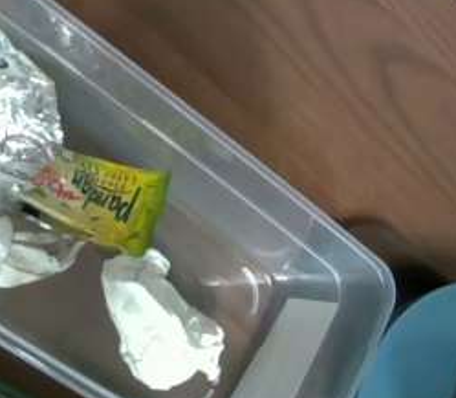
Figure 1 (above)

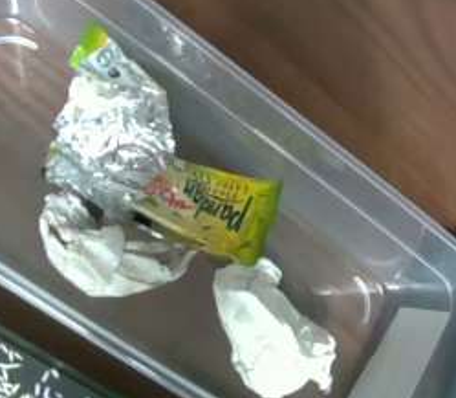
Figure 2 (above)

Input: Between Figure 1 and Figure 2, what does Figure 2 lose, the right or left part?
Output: right
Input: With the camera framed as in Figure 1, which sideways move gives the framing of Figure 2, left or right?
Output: left
